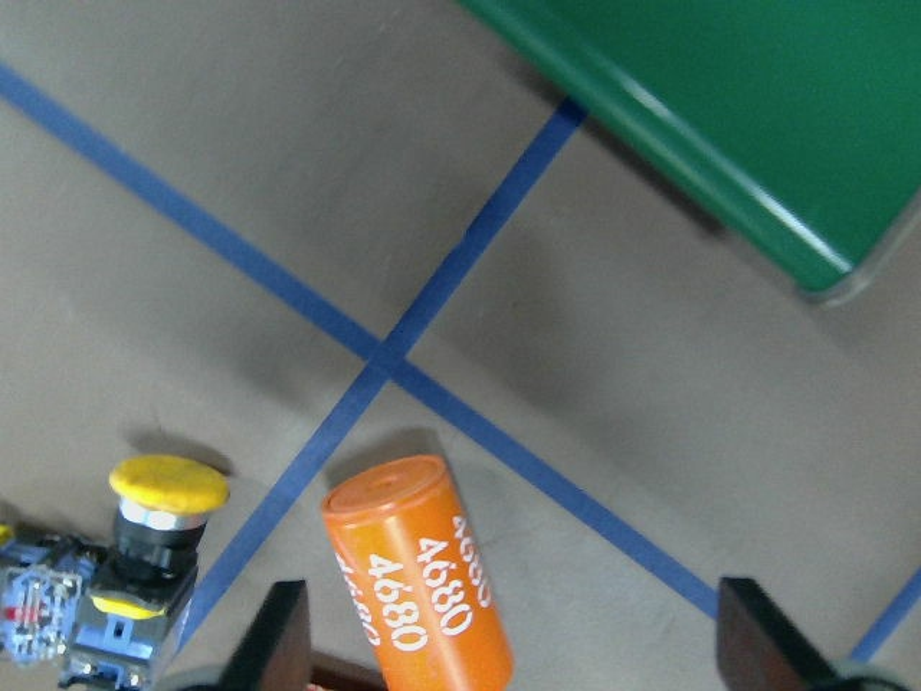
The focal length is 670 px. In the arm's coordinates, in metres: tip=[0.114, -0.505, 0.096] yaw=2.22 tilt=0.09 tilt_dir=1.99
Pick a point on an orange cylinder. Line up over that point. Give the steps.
Orange cylinder: pixel (418, 577)
Spot straight below the gripper: (473, 465)
Offset right in the picture: about -0.022 m
Offset up in the picture: about -0.022 m
Picture right, in the arm's axes = (cos(yaw), sin(yaw)) = (cos(2.22), sin(2.22)) = (-0.605, 0.797)
Picture up, in the arm's axes = (-sin(yaw), cos(yaw)) = (-0.797, -0.605)
Move = offset right * picture right + offset up * picture up = -0.022 * (-0.605, 0.797) + (-0.022) * (-0.797, -0.605) = (0.031, -0.004) m
Goal = tip + move = (0.114, -0.505) + (0.031, -0.004) = (0.145, -0.509) m
Length of the move = sqrt(0.031^2 + (-0.004)^2) = 0.031 m
Lined up before the move (within 0.02 m)? 0.031 >= 0.02, so no
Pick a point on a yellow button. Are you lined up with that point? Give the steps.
Yellow button: pixel (159, 503)
Spot straight below the gripper: (473, 465)
Offset right in the picture: about -0.104 m
Offset up in the picture: about 0.004 m
Picture right, in the arm's axes = (cos(yaw), sin(yaw)) = (cos(2.22), sin(2.22)) = (-0.605, 0.797)
Picture up, in the arm's axes = (-sin(yaw), cos(yaw)) = (-0.797, -0.605)
Move = offset right * picture right + offset up * picture up = -0.104 * (-0.605, 0.797) + 0.004 * (-0.797, -0.605) = (0.060, -0.085) m
Goal = tip + move = (0.114, -0.505) + (0.060, -0.085) = (0.174, -0.590) m
Length of the move = sqrt(0.060^2 + (-0.085)^2) = 0.104 m
Lined up (within 0.02 m)? 0.104 >= 0.02, so no
